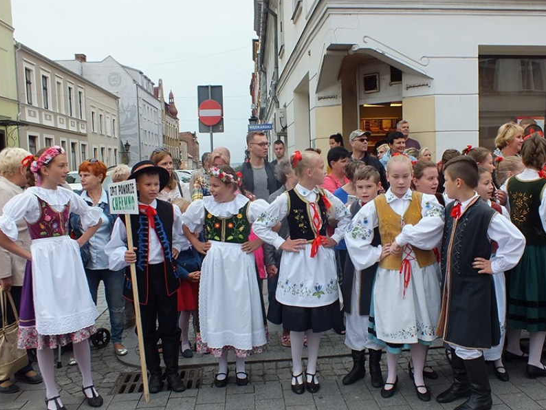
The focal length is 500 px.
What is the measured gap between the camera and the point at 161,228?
4328 millimetres

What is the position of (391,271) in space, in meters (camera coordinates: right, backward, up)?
(0.92, -3.82, -0.51)

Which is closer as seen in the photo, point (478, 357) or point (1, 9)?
point (478, 357)

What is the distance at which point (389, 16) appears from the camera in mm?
8577

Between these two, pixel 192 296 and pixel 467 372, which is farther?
pixel 192 296

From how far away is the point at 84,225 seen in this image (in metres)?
4.48

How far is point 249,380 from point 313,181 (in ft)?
6.15

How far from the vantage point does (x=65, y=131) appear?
1447 inches

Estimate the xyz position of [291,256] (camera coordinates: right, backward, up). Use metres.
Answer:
(0.16, -4.11, -0.42)

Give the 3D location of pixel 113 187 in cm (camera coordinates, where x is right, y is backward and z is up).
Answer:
(-132, -422, 15)

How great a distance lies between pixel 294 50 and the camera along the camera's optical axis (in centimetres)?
1280

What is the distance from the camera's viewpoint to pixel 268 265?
4.92 meters

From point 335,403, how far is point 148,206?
2.23m

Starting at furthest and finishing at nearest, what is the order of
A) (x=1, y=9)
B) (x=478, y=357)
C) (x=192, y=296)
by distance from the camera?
(x=1, y=9), (x=192, y=296), (x=478, y=357)

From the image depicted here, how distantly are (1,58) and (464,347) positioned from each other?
96.8 feet

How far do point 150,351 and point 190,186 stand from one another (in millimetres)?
2363

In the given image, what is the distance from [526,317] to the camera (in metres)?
4.13

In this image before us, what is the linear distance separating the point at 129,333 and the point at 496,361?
13.0 ft

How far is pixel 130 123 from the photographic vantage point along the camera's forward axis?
57.2 meters

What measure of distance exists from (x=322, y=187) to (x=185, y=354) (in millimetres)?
2202

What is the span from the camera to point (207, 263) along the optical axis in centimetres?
431

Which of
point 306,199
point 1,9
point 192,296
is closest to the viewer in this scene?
point 306,199

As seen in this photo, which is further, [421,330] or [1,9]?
[1,9]
